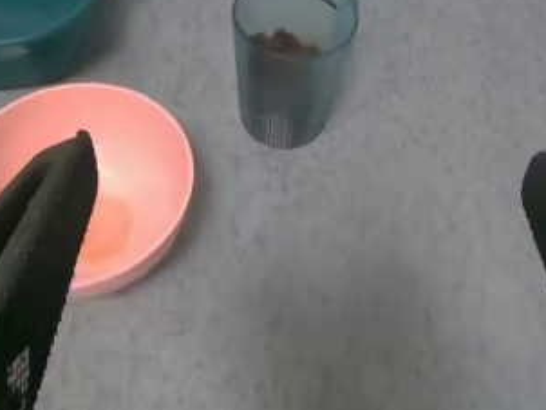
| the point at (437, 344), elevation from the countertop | 0.0cm |
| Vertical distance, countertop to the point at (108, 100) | 6.4cm |
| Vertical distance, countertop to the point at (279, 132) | 2.2cm |
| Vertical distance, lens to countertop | 37.4cm |
